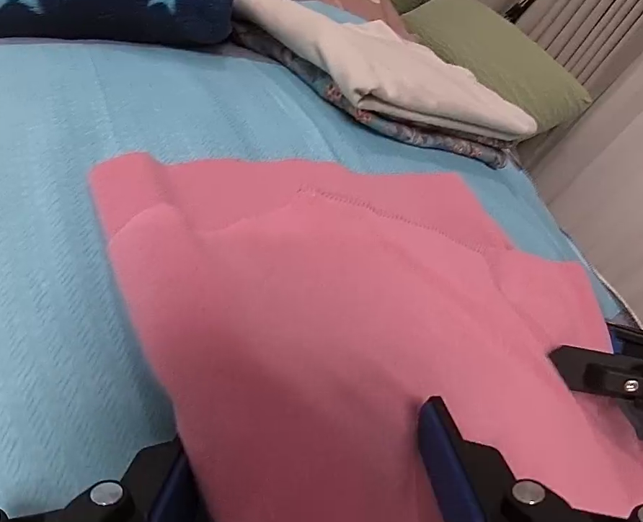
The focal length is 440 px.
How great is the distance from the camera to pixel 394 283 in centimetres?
15.1

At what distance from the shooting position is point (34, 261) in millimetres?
105

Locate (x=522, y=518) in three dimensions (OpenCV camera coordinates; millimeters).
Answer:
(37, 46, 65)

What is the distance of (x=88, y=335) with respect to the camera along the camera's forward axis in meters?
0.101

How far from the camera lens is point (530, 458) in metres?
0.123

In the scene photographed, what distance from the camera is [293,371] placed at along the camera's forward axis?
0.362 feet

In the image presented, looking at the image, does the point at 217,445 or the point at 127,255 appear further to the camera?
the point at 127,255

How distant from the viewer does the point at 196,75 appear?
8.30 inches

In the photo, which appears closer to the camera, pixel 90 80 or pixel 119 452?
pixel 119 452

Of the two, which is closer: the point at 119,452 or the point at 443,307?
the point at 119,452

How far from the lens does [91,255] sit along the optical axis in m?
0.116

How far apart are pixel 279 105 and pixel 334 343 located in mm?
152

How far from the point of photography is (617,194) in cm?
101.1

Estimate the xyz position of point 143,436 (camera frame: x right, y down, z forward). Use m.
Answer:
(-0.042, 0.040, 0.092)

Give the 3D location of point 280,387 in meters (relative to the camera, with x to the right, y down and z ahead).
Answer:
(-0.010, 0.031, 0.105)

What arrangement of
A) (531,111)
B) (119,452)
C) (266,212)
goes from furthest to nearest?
(531,111) → (266,212) → (119,452)

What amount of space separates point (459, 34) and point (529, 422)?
3.830 feet

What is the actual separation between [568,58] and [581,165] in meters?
0.317

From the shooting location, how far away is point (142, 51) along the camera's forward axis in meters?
0.206

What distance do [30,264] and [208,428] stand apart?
0.222ft

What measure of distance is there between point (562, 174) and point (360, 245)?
1.206 meters

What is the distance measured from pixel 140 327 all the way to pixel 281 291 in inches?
1.67

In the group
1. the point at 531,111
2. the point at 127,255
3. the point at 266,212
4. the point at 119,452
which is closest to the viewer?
the point at 119,452
